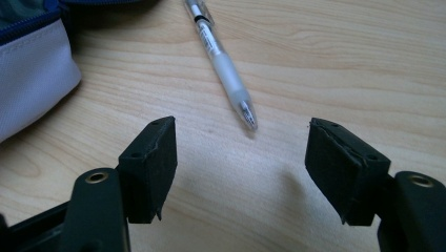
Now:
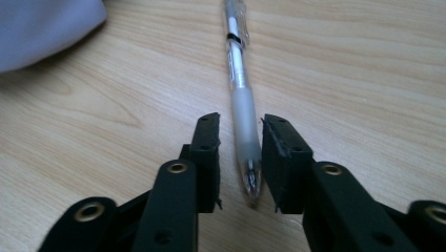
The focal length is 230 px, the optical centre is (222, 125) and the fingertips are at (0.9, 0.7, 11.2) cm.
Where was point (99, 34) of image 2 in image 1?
[73, 98]
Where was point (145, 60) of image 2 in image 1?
[125, 128]
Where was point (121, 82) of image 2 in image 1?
[97, 157]
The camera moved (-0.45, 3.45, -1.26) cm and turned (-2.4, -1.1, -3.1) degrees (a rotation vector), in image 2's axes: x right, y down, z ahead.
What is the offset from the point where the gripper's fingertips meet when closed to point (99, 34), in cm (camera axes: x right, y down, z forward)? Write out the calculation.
In image 1: (73, 98)
Lens distortion: small
Corrected for the turn = (73, 98) rotated by (2.4, 1.1, 3.1) degrees = (80, 81)
Shift in y = 81 - 34 = 47 px
Pixels from centre = 81 - 125 = -44 px
Depth = (focal length * move down - pixels from centre * move ahead) / shift = (230 * 3.45 - (-44) * (-1.26)) / 47 = (793.5 - 55.44) / 47 = 738.06 / 47 = 15.7 cm
Right of the camera = (x - centre x) * depth / focal length = (99 - 222) * 15.7 / 230 = -8.4 cm
Down from the camera = (y - centre y) * depth / focal length = (34 - 125) * 15.7 / 230 = -6.2 cm
From the fingertips = (right, down, depth) - fingertips = (-8.4, -6.2, 15.7) - (0.9, 0.7, 11.2) = (-9.3, -6.9, 4.5) cm
Between the fingers? no
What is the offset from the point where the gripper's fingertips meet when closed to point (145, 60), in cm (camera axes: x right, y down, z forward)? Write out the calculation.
In image 1: (125, 128)
Lens distortion: small
Corrected for the turn = (125, 128) rotated by (2.4, 1.1, 3.1) degrees = (130, 113)
Shift in y = 113 - 60 = 53 px
Pixels from centre = 113 - 125 = -12 px
Depth = (focal length * move down - pixels from centre * move ahead) / shift = (230 * 3.45 - (-12) * (-1.26)) / 53 = (793.5 - 15.12) / 53 = 778.38 / 53 = 14.7 cm
Right of the camera = (x - centre x) * depth / focal length = (145 - 222) * 14.7 / 230 = -4.9 cm
Down from the camera = (y - centre y) * depth / focal length = (60 - 125) * 14.7 / 230 = -4.2 cm
From the fingertips = (right, down, depth) - fingertips = (-4.9, -4.2, 14.7) - (0.9, 0.7, 11.2) = (-5.8, -4.9, 3.5) cm
Between the fingers? no
